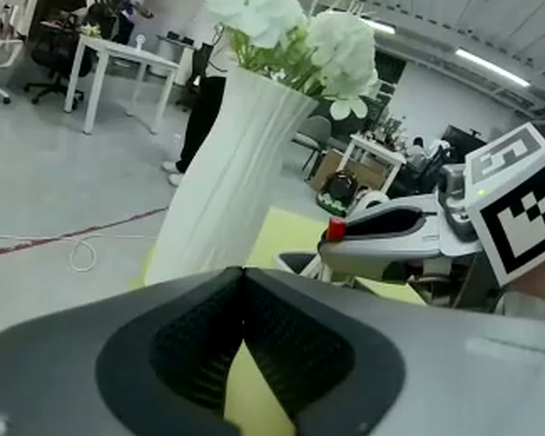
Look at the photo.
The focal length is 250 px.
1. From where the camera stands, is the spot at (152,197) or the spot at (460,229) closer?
spot at (460,229)
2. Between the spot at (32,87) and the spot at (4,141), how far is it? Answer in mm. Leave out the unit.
1379
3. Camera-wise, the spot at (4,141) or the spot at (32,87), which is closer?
spot at (4,141)
